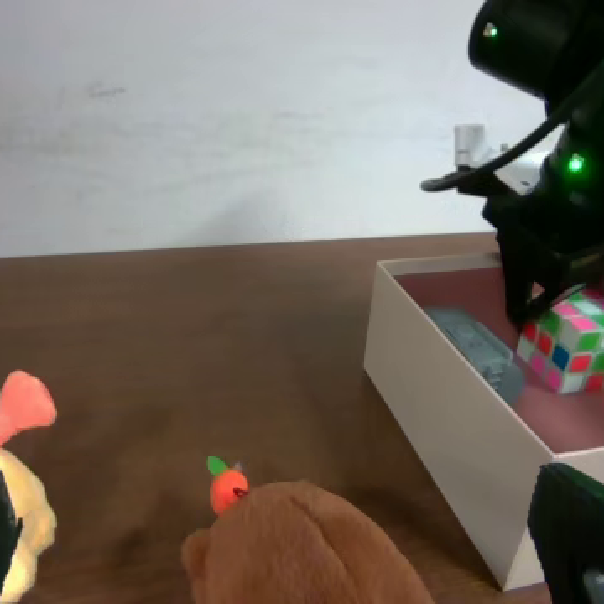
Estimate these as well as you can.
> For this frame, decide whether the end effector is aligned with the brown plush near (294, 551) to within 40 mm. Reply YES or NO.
NO
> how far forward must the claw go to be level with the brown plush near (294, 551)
about 6.0 cm
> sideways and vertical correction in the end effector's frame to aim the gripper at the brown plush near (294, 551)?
0.6 cm to the right, then 8.7 cm down
